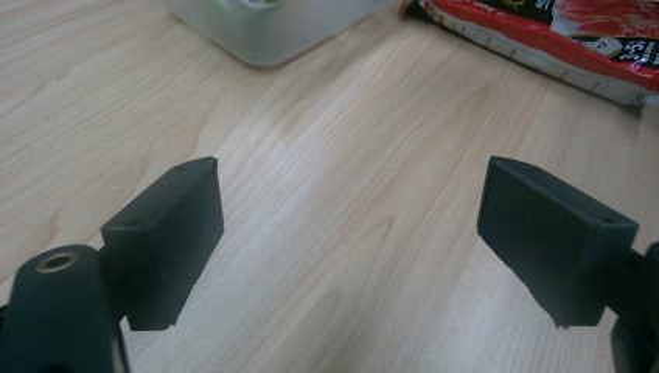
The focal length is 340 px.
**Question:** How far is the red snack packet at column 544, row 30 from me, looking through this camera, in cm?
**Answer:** 24.5cm

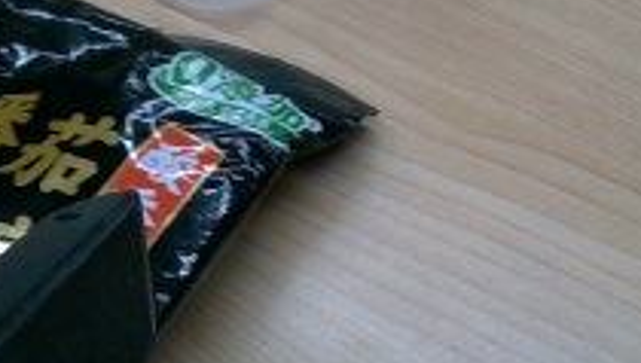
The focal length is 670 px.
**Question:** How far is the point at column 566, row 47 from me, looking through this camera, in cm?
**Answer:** 22.4cm

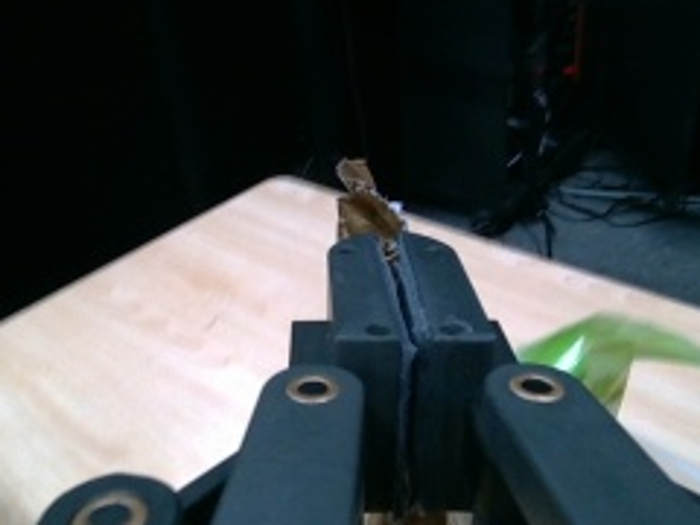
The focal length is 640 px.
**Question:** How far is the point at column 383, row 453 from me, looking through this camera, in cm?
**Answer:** 8.2cm

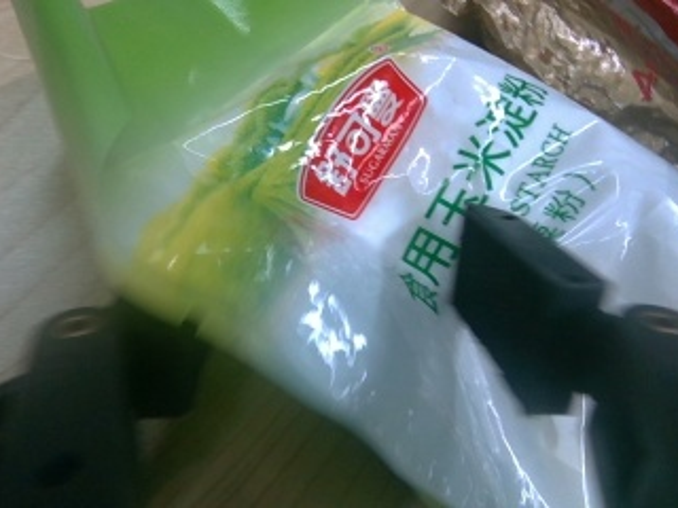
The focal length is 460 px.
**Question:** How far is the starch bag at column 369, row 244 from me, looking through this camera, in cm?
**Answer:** 10.0cm

